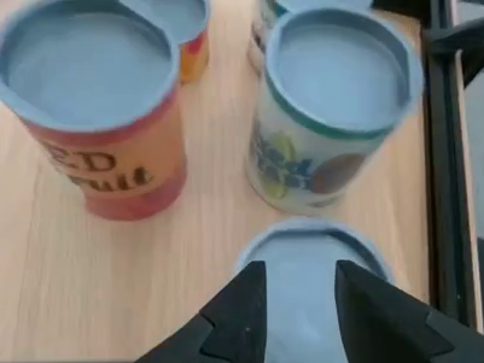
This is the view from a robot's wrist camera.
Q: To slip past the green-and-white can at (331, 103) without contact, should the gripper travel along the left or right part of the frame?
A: left
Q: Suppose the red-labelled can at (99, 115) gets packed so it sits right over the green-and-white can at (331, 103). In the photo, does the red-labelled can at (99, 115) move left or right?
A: right
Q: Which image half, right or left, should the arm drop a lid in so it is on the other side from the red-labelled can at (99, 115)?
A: right
